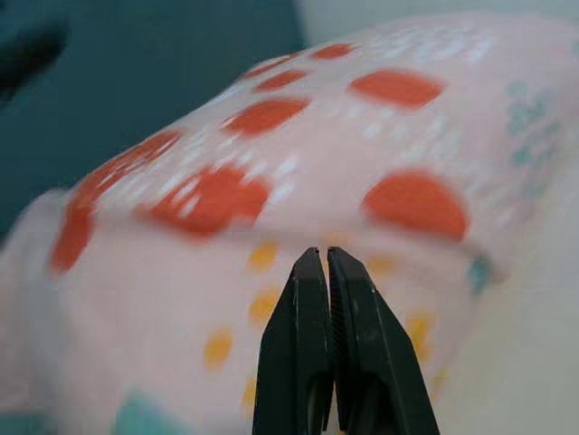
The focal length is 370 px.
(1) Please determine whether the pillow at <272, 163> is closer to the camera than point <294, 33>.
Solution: yes
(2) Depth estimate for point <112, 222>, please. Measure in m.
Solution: 0.223
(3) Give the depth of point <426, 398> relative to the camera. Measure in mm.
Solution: 64
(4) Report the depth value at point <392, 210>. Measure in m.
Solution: 0.197
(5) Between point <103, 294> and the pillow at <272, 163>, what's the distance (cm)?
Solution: 11.8
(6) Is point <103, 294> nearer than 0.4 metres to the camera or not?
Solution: yes
